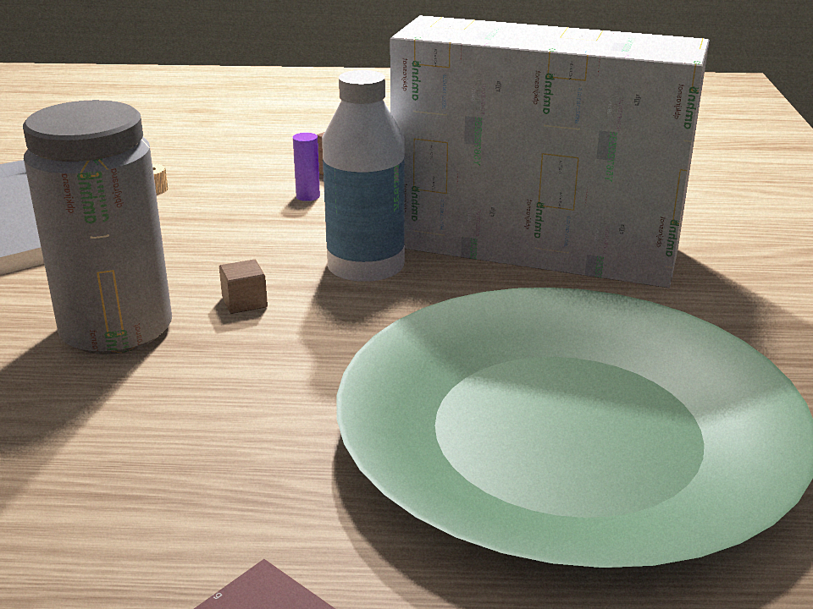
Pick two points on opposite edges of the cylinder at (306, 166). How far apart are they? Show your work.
True span: about 5.4 cm
Endpoints: (304, 132), (308, 200)
Span in pixels = sqrt((308 - 304)^2 + (200 - 132)^2) = 68 px
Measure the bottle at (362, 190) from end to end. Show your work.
True span: about 14.1 cm
Endpoints: (362, 70), (362, 281)
Span in pixels = 281 - 70 = 211 px
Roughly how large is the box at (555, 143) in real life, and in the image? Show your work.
True span: about 19.7 cm
Endpoints: (395, 120), (690, 164)
Span in pixels = sqrt((690 - 395)^2 + (164 - 120)^2) = 298 px
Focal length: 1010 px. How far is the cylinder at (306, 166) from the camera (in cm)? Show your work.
Depth = focal length * true span / span in pixels = 1010 * 5.4 / 68 = 80.2 cm
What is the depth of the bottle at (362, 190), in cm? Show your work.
Depth = focal length * true span / span in pixels = 1010 * 14.1 / 211 = 67.5 cm
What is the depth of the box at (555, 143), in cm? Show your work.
Depth = focal length * true span / span in pixels = 1010 * 19.7 / 298 = 66.8 cm
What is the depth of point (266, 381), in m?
0.587
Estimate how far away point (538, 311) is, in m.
0.626
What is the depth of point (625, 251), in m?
0.683
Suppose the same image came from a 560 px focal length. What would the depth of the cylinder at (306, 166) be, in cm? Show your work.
Depth = focal length * true span / span in pixels = 560 * 5.4 / 68 = 44.5 cm
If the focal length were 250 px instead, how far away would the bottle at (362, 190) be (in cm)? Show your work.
Depth = focal length * true span / span in pixels = 250 * 14.1 / 211 = 16.7 cm
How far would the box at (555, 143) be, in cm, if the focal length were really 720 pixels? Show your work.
Depth = focal length * true span / span in pixels = 720 * 19.7 / 298 = 47.6 cm
